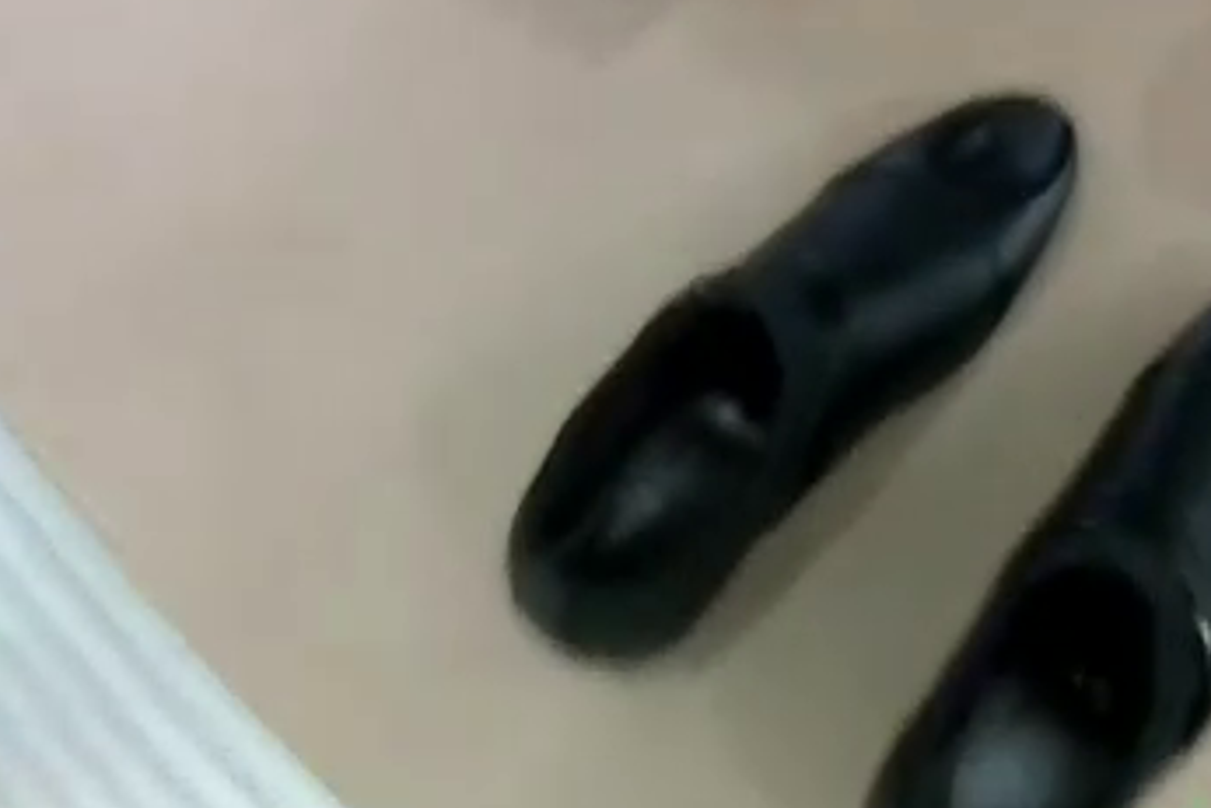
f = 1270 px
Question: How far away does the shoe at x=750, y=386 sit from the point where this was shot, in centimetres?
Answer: 41.8 centimetres.

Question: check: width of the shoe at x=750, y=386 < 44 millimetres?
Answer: No.

